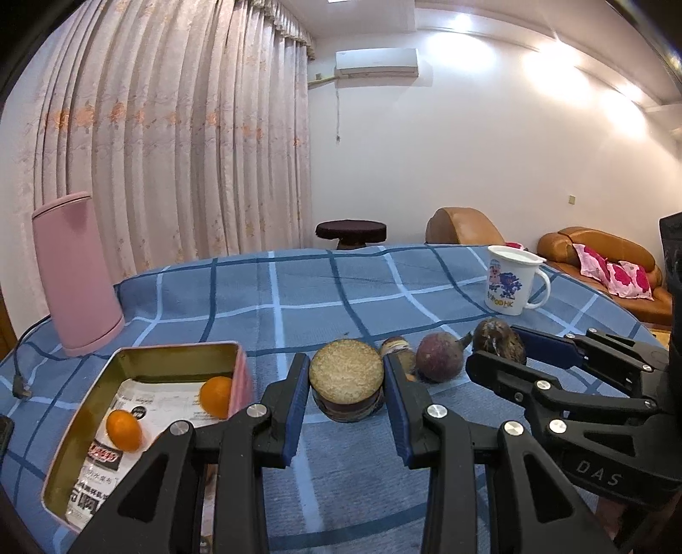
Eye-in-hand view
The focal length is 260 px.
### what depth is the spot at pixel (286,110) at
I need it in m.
1.812 meters

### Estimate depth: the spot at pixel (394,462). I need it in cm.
15.9 centimeters

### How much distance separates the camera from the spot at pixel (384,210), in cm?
251.6 centimeters

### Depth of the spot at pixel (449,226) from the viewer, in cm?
142.2 centimeters

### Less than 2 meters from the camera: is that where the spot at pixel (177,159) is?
yes

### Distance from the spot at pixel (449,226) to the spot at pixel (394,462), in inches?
58.4 inches

